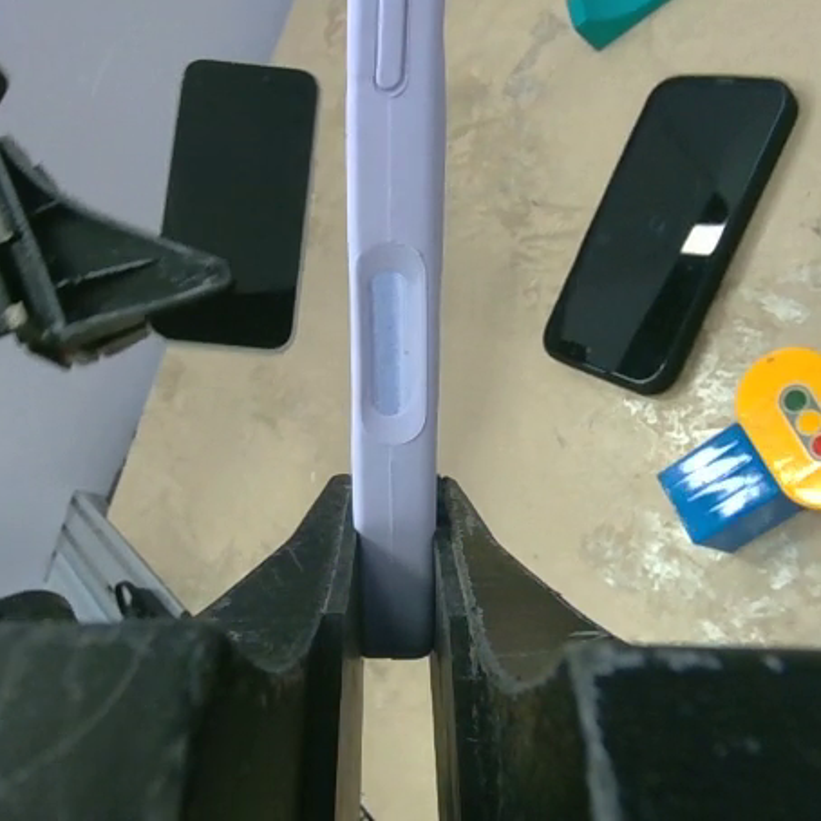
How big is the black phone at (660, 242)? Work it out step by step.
Real size ≈ 15.0 cm
Edge pixels: (599, 377), (736, 76)
Apparent size = √((736 − 599)² + (377 − 76)²) = 331 px
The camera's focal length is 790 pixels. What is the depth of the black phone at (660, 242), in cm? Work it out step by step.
Distance = focal length × real size ÷ apparent size = 790 × 15.0 ÷ 331 = 35.8 cm
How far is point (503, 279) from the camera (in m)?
0.447
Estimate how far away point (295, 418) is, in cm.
56.0
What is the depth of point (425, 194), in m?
0.102
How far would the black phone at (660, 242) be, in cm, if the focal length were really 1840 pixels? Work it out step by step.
Distance = focal length × real size ÷ apparent size = 1840 × 15.0 ÷ 331 = 83.4 cm
